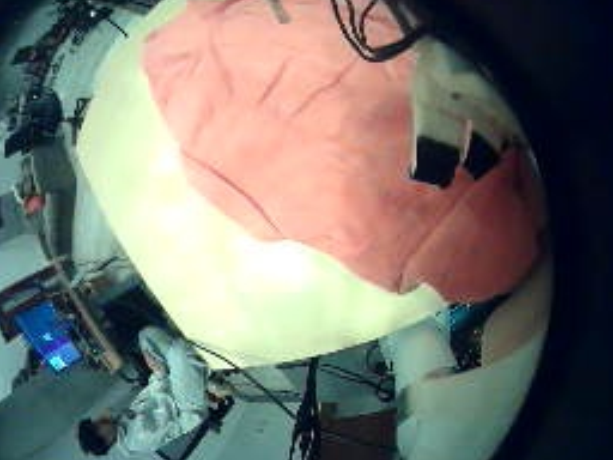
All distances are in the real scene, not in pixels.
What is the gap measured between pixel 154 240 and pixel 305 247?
0.906 ft

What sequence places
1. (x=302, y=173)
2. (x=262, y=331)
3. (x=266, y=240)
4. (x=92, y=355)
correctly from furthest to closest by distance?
1. (x=92, y=355)
2. (x=262, y=331)
3. (x=266, y=240)
4. (x=302, y=173)

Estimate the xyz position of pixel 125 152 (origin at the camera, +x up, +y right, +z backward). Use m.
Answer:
(0.177, -0.315, -0.216)

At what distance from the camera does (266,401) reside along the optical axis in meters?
1.275

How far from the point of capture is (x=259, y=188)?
0.638 feet

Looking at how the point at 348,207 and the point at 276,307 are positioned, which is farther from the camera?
the point at 276,307

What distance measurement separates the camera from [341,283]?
23.4 centimetres

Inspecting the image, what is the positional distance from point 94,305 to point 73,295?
143mm

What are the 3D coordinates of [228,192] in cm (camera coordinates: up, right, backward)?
(4.6, -8.6, -19.4)

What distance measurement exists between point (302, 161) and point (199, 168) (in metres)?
0.119

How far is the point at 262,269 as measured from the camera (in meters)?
0.241

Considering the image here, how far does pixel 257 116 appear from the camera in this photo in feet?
0.571

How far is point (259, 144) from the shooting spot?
182mm

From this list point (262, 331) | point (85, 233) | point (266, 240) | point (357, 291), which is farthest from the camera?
point (85, 233)

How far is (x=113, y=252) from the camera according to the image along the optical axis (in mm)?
1254

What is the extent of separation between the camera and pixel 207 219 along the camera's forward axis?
233 mm

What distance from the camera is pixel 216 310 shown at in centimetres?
26.9

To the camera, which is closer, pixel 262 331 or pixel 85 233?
pixel 262 331

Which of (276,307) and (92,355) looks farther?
(92,355)

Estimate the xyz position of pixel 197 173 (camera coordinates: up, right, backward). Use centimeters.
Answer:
(7.5, -12.5, -19.0)

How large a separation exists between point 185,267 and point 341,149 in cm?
29.0

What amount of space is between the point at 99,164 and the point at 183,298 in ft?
1.289

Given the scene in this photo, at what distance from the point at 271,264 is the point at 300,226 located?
7.5cm
